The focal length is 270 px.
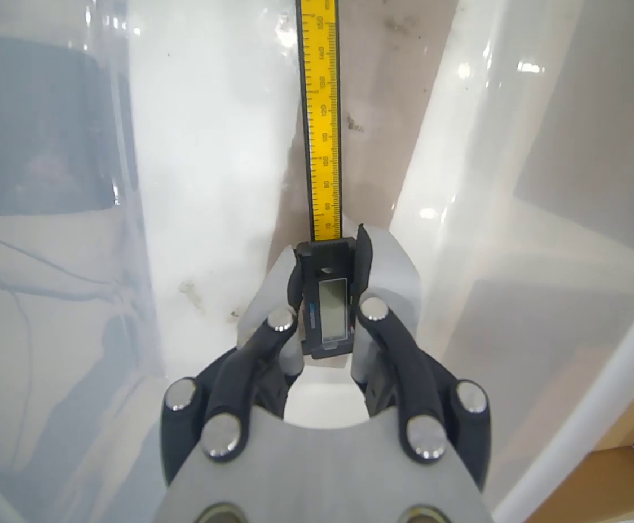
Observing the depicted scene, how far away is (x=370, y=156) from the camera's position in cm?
12.5

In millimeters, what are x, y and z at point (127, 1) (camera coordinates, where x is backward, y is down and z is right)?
(-96, -102, -75)

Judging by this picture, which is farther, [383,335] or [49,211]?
[49,211]

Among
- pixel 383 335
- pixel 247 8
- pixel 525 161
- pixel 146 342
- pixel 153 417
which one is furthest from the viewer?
pixel 153 417

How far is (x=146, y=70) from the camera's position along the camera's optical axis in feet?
0.353

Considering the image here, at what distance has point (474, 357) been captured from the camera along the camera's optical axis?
0.510 feet

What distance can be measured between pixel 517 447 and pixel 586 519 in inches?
9.44

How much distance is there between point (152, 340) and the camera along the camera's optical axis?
0.169m

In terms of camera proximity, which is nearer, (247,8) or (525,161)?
(247,8)

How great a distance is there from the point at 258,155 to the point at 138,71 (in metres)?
0.059

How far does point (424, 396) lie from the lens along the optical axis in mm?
63

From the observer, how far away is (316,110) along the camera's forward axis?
0.320 feet

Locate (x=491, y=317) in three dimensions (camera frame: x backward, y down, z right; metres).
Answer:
(-0.147, 0.032, 0.099)

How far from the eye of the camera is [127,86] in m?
0.110

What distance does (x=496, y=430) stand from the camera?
13.0cm

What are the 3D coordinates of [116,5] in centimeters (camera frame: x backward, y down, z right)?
(-9.6, -10.0, -8.0)

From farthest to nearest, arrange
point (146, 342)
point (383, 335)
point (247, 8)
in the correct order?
point (146, 342) → point (247, 8) → point (383, 335)

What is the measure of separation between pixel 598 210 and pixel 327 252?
108 mm

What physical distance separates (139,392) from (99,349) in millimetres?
42

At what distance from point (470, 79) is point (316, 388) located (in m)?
0.203

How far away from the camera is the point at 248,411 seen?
2.52 inches

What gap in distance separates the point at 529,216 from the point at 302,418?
7.94 inches

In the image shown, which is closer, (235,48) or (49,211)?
(235,48)
